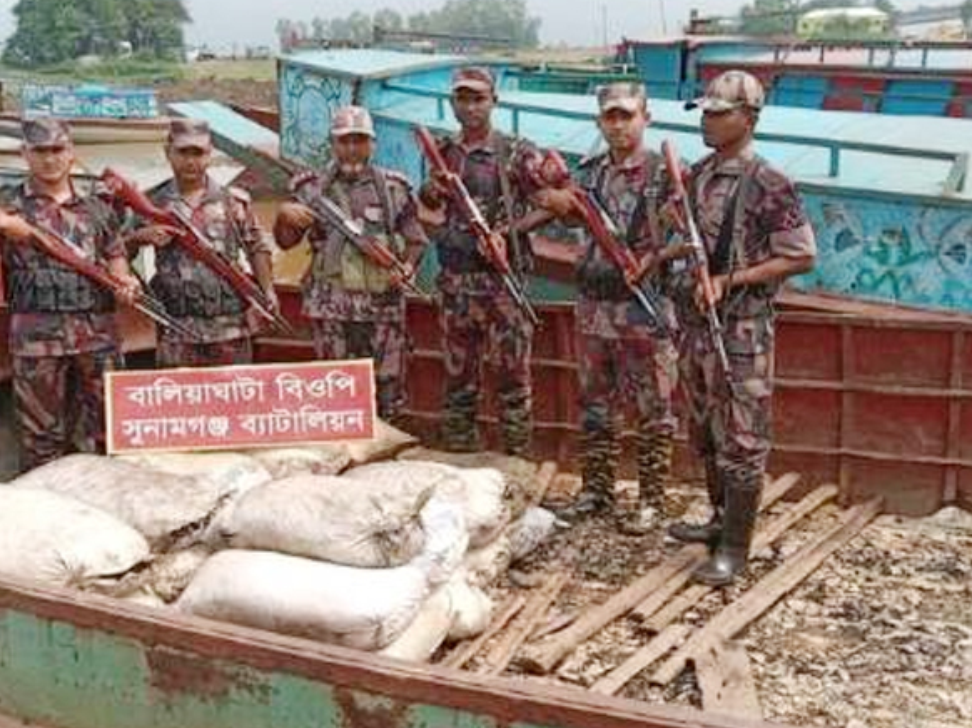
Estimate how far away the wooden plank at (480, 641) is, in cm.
427.0
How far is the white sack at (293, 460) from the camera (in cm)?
478.5
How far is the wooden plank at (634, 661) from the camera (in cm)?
420.7
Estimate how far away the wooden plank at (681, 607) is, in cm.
461.7
